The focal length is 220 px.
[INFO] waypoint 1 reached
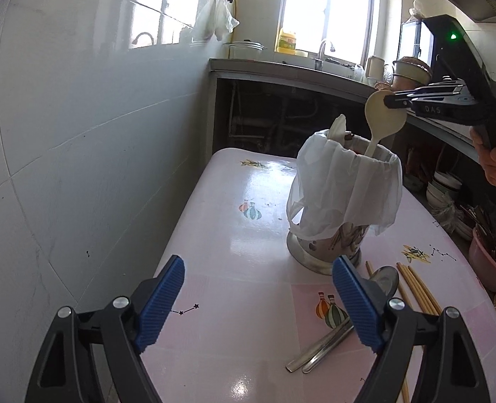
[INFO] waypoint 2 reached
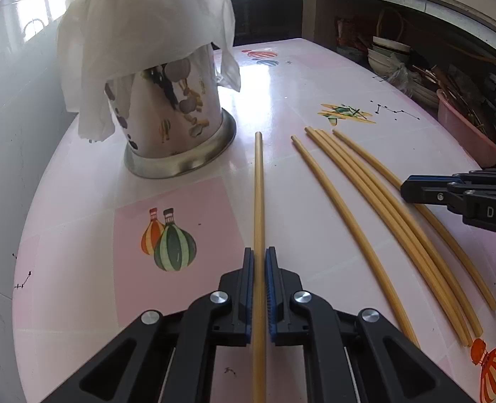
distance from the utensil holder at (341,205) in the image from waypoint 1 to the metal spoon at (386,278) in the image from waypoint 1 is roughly 5 inches
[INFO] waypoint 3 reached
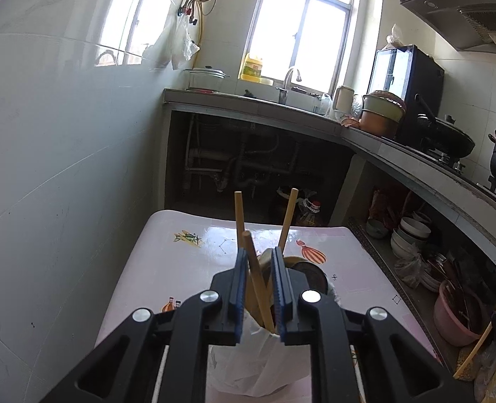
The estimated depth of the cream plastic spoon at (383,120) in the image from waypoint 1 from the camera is 9 inches.
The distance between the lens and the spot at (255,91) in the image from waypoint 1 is 57 inches.
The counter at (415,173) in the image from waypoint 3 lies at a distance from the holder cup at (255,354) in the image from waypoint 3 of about 26 inches.
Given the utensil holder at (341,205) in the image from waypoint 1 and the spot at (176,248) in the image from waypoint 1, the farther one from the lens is the spot at (176,248) in the image from waypoint 1.
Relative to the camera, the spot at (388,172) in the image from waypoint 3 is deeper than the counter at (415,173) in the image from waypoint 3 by 7 inches.
